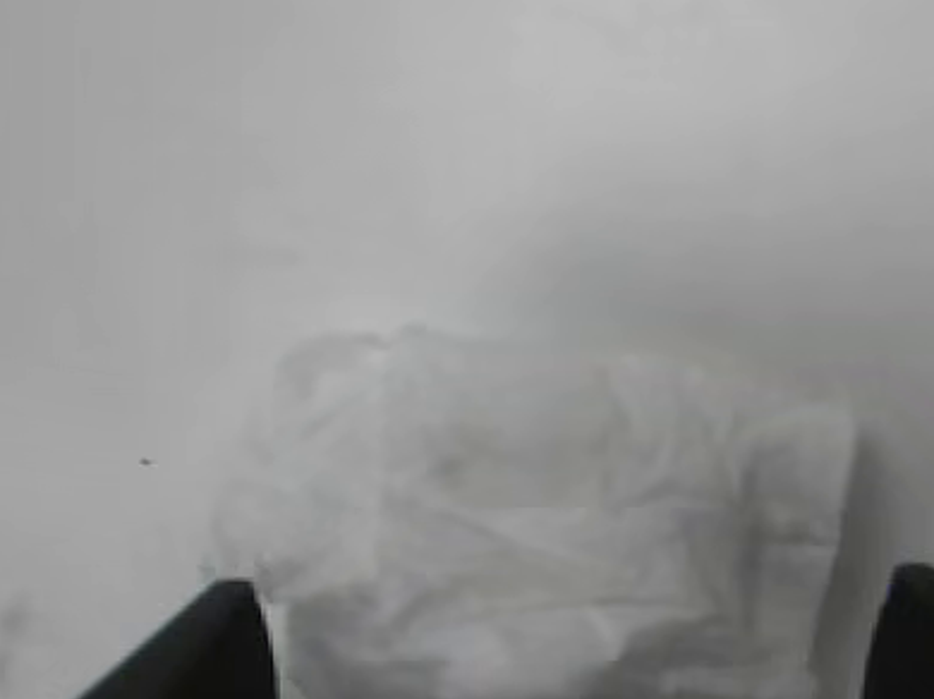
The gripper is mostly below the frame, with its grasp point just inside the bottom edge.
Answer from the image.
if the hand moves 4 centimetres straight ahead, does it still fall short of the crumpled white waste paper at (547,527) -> no
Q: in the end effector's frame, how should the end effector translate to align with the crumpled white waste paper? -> left: 0.3 centimetres, up: 0.9 centimetres
